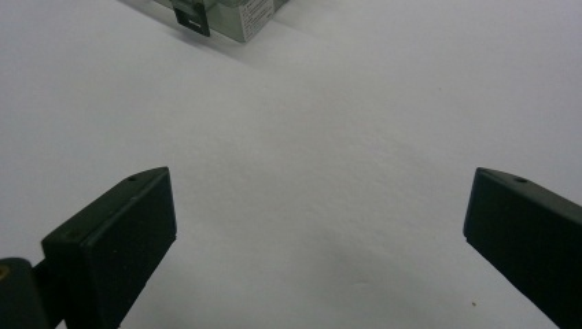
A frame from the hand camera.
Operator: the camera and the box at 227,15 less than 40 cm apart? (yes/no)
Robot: Yes.
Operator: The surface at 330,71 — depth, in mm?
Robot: 198 mm.
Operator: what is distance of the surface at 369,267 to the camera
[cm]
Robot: 14.6 cm.
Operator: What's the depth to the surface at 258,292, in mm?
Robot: 142 mm.
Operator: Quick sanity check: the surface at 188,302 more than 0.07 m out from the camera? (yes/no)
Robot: Yes.
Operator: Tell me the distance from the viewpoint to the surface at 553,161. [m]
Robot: 0.168 m.
